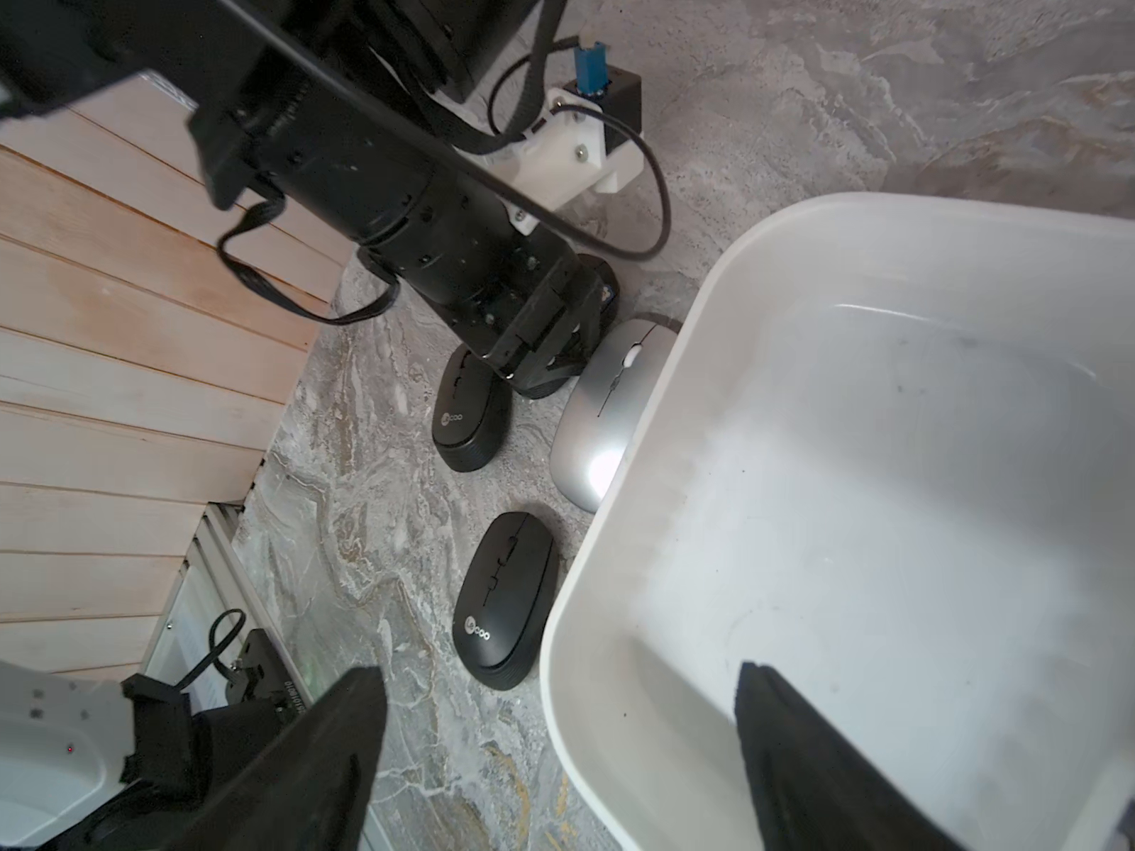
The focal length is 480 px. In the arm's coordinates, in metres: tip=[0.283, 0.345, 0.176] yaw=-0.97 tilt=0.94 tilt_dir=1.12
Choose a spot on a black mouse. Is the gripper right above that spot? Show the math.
Black mouse: at (508, 589)
Where the gripper would land: (760, 630)
Gap right in the image ≈ -0.132 m
Gap up in the image ≈ 0.016 m
Image right, in the arm's axes = (cos(yaw), sin(yaw)) = (cos(-0.97), sin(-0.97)) = (0.565, -0.825)
Image up, in the arm's axes = (-sin(yaw), cos(yaw)) = (0.825, 0.565)
Move = gap right × image right + gap up × image up = -0.132 × (0.565, -0.825) + 0.016 × (0.825, 0.565) = (-0.061, 0.118) m
Target = tip + move = (0.283, 0.345) + (-0.061, 0.118) = (0.222, 0.463) m
Length of the move = √((-0.061)² + 0.118²) = 0.133 m
Lined up (within 0.02 m)? 0.133 ≥ 0.02, so no
